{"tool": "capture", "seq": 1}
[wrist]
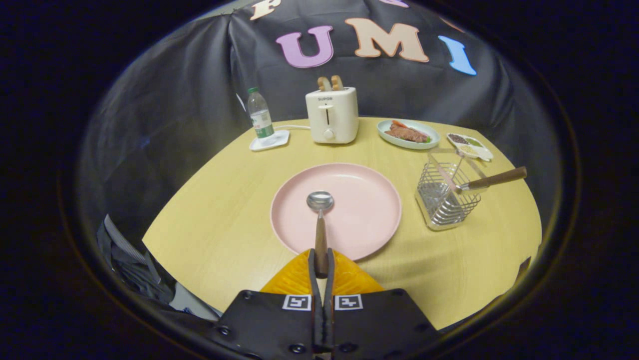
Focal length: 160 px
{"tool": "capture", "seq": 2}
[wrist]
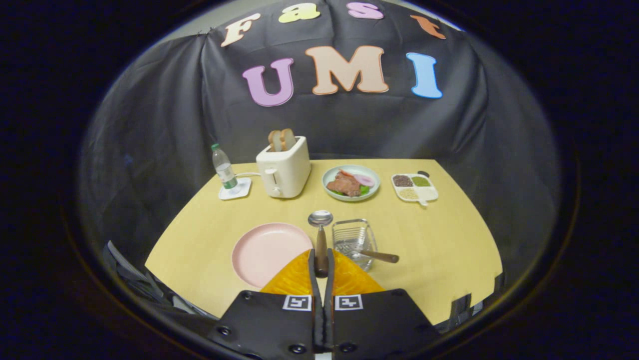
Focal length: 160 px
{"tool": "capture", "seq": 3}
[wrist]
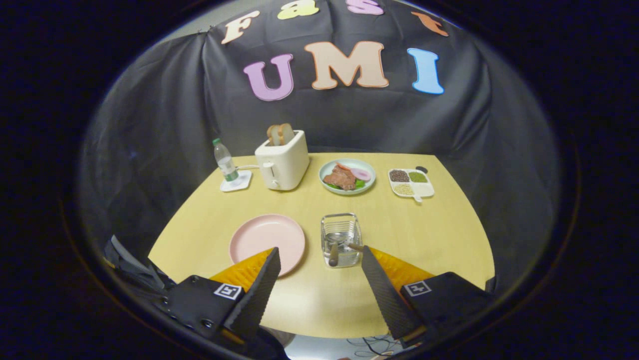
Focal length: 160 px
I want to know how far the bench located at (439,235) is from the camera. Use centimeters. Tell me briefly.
35.6 cm or so.

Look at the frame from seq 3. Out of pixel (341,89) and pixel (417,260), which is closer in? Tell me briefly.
Pixel (417,260) is in front.

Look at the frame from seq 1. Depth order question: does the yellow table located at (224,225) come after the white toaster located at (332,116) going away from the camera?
No

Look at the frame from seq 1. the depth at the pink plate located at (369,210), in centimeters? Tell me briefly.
The pink plate located at (369,210) sits about 26.0 cm away.

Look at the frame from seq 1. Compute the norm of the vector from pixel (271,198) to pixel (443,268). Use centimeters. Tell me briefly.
It comes to 34.0 cm.

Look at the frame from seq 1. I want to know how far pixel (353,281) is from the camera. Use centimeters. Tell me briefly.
9.0 cm or so.

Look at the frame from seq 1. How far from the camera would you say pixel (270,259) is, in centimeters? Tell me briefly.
Somewhere near 21.1 cm.

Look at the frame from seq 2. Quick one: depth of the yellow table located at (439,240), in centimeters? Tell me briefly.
The camera is 33.8 cm from the yellow table located at (439,240).

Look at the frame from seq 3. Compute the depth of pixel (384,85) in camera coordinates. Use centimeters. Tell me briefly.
The camera is 56.5 cm from pixel (384,85).

